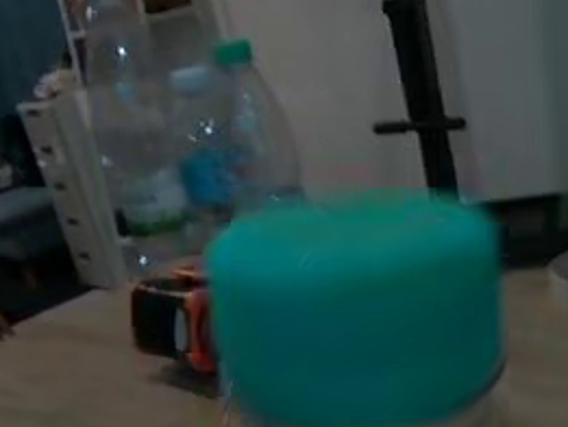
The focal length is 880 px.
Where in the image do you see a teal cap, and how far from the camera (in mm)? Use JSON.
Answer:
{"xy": [353, 310], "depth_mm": 71}

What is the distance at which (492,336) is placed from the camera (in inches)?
3.25

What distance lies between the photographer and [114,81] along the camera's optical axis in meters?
0.681

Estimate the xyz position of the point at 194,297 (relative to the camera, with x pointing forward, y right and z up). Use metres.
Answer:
(0.520, -0.052, -0.050)

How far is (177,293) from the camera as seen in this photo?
0.536m

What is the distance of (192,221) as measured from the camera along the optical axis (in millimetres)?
678

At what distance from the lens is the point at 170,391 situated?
548 millimetres

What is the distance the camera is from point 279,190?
0.607 metres

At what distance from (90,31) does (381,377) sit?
0.646 meters

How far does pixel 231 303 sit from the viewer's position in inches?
3.37

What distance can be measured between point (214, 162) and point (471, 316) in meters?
0.570

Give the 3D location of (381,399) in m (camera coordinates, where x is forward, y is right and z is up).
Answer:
(0.071, 0.008, -0.015)

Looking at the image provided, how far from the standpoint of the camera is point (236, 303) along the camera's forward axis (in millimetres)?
84
